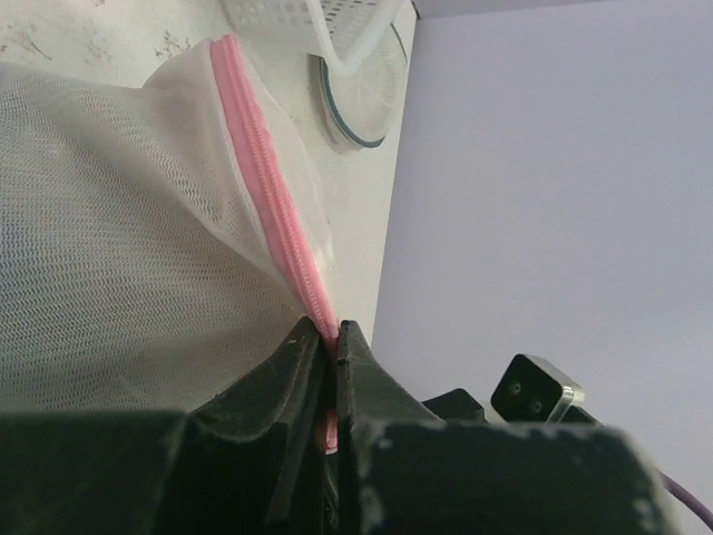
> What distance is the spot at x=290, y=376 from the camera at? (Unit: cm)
Somewhere near 9.5 centimetres.
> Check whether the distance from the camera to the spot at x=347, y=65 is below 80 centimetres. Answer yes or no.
Yes
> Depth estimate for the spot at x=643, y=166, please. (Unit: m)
Estimated at 0.734 metres.
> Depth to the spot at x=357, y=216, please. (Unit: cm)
I'd estimate 69.8 centimetres.
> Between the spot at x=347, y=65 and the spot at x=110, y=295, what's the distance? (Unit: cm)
roughly 29.9 centimetres
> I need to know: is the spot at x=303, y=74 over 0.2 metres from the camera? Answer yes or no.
Yes
